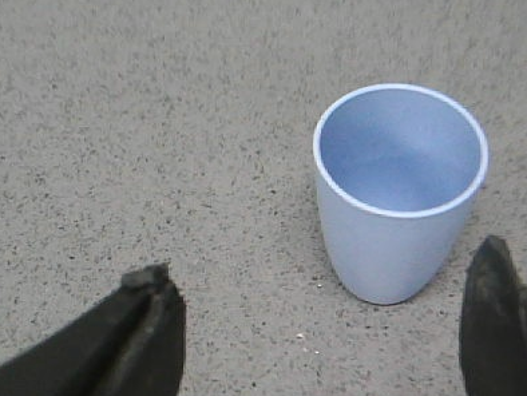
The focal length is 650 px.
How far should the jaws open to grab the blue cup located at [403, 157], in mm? 73
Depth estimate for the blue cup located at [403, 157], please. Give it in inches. 13.9
